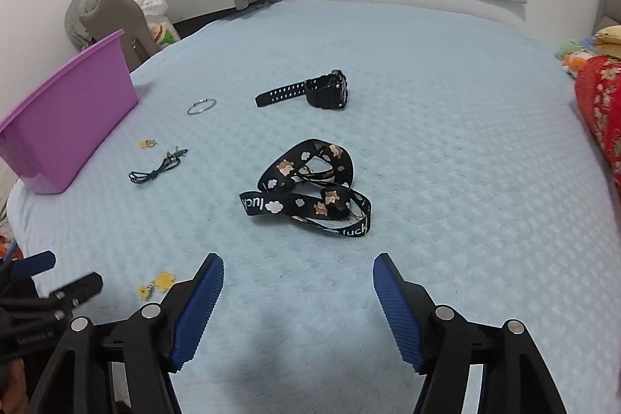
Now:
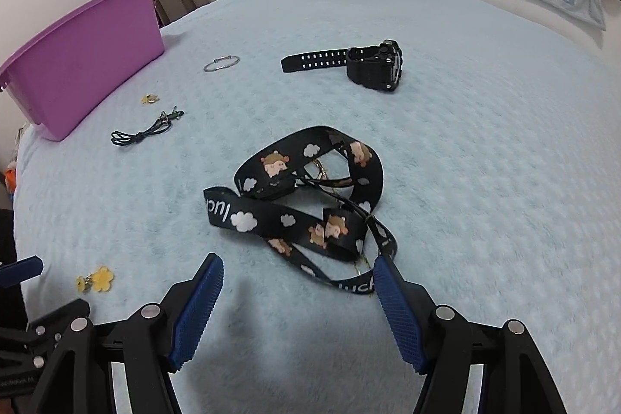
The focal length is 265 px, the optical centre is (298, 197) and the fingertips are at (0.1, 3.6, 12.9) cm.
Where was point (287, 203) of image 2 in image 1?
[297, 192]
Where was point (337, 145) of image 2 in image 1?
[320, 150]
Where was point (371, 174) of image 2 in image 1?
[345, 163]
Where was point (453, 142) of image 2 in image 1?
[394, 135]
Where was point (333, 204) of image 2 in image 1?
[325, 186]
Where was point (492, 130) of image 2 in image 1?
[422, 120]
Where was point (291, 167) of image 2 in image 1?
[295, 168]
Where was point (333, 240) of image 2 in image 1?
[332, 204]
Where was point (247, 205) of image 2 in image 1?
[274, 196]
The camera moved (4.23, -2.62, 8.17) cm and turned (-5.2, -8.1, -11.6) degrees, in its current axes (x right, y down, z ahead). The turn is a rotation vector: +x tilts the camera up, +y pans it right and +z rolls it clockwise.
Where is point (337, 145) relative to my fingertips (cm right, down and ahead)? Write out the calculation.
In image 1: (320, 150)
Lens distortion: small
With the camera's turn undone = (320, 150) rotated by (5.2, 8.1, 11.6) degrees = (371, 133)
Shift in x = 371 − 337 = 34 px
Pixels from centre = 371 − 298 = 73 px
Depth = (focal length × move right − pixels from centre × move ahead) ÷ shift = (265 × 4.23 − 73 × 8.17) ÷ 34 = (1120.95 − 596.41) ÷ 34 = 524.54 ÷ 34 = 15.4 cm
Right of the camera = (x − centre x) × depth ÷ focal length = (337 − 298) × 15.4 ÷ 265 = 2.3 cm
Down from the camera = (y − centre y) × depth ÷ focal length = (145 − 197) × 15.4 ÷ 265 = -3.0 cm
From the fingertips = (right, down, depth) − fingertips = (2.3, -3.0, 15.4) − (0.1, 3.6, 12.9) = (2.2, -6.6, 2.5) cm
If I closed now, would that point be between the fingertips? no
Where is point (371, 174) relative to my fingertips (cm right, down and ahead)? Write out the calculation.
In image 1: (345, 163)
Lens distortion: small
With the camera's turn undone = (345, 163) rotated by (5.2, 8.1, 11.6) degrees = (394, 151)
Shift in x = 394 − 371 = 23 px
Pixels from centre = 394 − 298 = 96 px
Depth = (focal length × move right − pixels from centre × move ahead) ÷ shift = (265 × 4.23 − 96 × 8.17) ÷ 23 = (1120.95 − 784.32) ÷ 23 = 336.63 ÷ 23 = 14.6 cm
Right of the camera ≈ 4.2 cm
Down from the camera ≈ -1.3 cm
From the fingertips = (right, down, depth) − fingertips = (4.2, -1.3, 14.6) − (0.1, 3.6, 12.9) = (4.1, -4.9, 1.7) cm
If I closed now, would that point be between the fingertips? no
